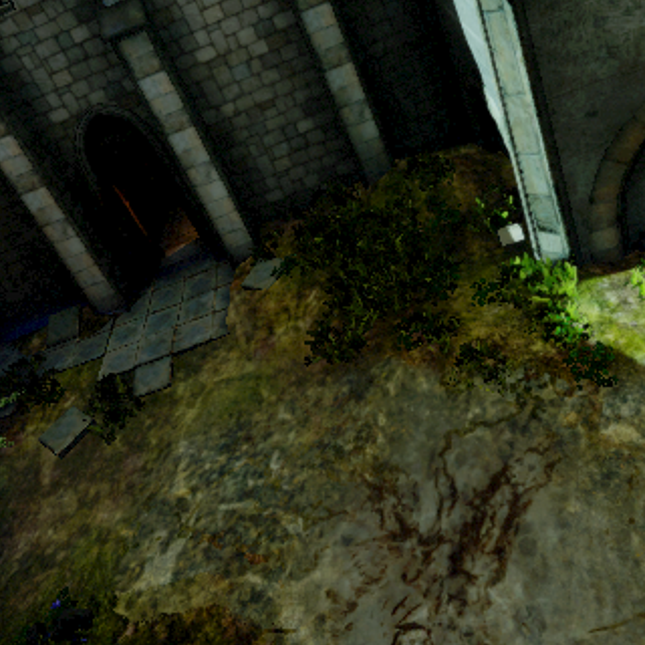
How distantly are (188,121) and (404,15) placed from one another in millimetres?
4608

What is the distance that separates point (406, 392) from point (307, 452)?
1.65 m

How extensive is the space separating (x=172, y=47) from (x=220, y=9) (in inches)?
47.1

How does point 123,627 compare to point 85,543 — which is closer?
point 123,627

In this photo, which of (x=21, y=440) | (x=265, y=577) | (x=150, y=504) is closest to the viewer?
(x=265, y=577)

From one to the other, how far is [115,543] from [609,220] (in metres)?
8.42

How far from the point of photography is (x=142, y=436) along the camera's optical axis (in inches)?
451

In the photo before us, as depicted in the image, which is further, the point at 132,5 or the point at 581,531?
the point at 132,5

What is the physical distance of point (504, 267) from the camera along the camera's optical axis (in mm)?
9578

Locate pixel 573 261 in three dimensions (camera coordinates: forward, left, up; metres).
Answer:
(9.18, -3.63, 0.93)

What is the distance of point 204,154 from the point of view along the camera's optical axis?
12.3 metres

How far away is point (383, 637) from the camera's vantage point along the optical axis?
7377mm

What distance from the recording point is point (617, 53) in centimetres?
746

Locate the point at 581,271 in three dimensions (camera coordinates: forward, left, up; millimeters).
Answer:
(9403, -3827, 804)

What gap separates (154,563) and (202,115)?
8.02m

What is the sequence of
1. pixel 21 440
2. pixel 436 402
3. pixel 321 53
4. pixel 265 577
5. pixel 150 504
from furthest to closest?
pixel 21 440 > pixel 321 53 > pixel 150 504 > pixel 436 402 > pixel 265 577

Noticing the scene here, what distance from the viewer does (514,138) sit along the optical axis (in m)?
8.27

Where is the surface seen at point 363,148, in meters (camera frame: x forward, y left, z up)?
(12.30, -0.82, 3.48)

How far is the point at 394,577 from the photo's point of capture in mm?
7776

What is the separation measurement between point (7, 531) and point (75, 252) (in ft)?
17.1

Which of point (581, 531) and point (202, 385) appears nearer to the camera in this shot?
point (581, 531)

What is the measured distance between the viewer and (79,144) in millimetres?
12814

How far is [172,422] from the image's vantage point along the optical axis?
37.3 feet
